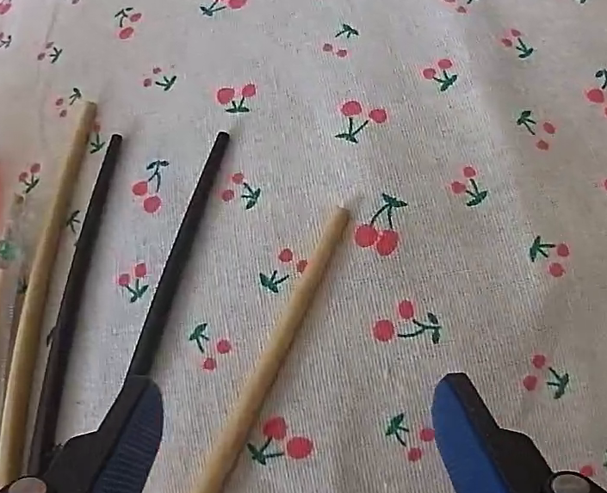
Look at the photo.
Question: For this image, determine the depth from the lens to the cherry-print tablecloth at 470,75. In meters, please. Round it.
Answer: 0.15 meters

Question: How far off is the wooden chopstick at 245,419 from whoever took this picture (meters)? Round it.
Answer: 0.14 meters

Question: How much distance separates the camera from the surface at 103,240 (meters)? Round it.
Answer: 0.16 meters

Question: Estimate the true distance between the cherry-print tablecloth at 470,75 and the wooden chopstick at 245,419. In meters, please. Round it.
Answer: 0.12 meters

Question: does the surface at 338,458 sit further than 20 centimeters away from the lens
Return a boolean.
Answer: false

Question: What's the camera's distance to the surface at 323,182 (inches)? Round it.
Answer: 6 inches

